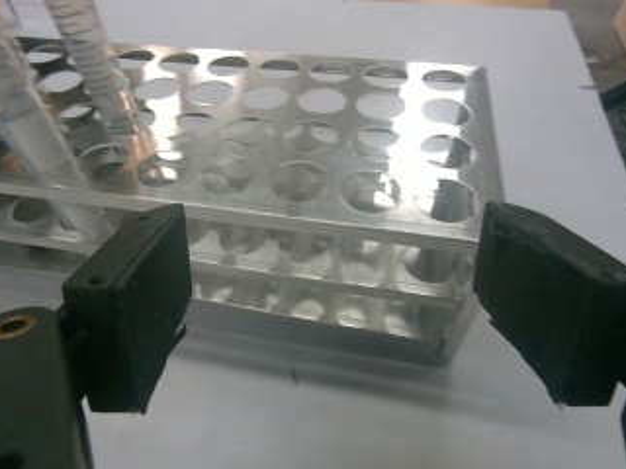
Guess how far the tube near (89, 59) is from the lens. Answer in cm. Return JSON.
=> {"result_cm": 16.2}
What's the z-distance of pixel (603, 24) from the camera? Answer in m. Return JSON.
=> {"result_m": 1.779}
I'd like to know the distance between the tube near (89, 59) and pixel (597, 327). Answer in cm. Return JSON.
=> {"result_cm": 18.2}
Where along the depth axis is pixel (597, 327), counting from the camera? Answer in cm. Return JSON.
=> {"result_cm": 7.1}
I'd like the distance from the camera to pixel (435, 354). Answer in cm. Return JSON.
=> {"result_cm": 17.3}
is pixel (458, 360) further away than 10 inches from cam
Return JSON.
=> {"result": false}
